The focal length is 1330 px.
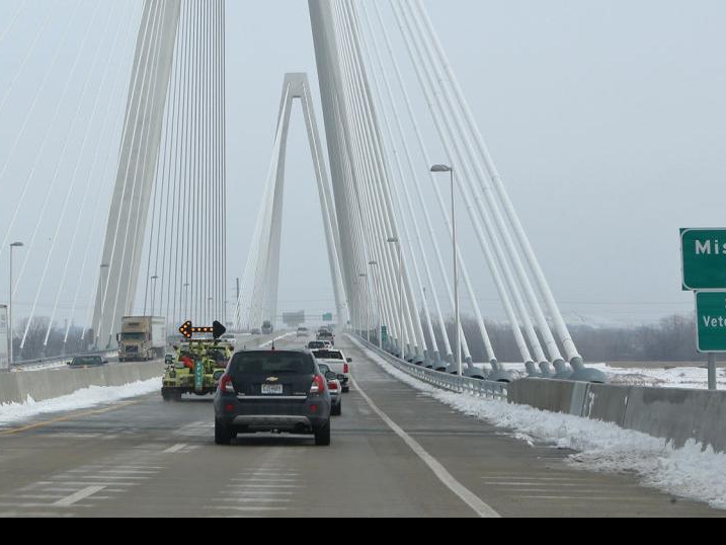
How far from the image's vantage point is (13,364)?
7146 centimetres

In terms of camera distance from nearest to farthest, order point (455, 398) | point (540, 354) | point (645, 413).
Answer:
point (645, 413) → point (540, 354) → point (455, 398)

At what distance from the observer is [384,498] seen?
11799 mm

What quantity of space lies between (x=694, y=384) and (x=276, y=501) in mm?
46906

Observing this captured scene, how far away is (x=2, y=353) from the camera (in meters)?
52.1

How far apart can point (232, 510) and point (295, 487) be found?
6.97 ft

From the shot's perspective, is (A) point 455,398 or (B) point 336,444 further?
(A) point 455,398

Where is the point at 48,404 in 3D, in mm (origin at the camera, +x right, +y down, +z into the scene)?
(-8419, 3533, 35521)

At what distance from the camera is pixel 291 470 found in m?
15.1

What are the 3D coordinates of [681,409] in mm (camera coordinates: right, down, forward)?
(4151, 1786, 17365)

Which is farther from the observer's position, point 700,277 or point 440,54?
point 440,54

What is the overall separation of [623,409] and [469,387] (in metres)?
23.2

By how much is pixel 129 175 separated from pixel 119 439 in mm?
30488

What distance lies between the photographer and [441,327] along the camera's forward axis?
5581 cm

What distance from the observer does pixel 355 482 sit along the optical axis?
13453 mm

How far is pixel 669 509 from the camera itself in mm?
11461

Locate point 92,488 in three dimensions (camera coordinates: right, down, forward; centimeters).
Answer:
(-254, 203, 1251)

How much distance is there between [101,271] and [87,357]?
16.4 m

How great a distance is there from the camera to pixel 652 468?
15.8 metres

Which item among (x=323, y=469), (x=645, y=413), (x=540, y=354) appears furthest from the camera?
(x=540, y=354)

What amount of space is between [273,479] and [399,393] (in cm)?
3332

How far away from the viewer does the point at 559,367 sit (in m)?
30.3
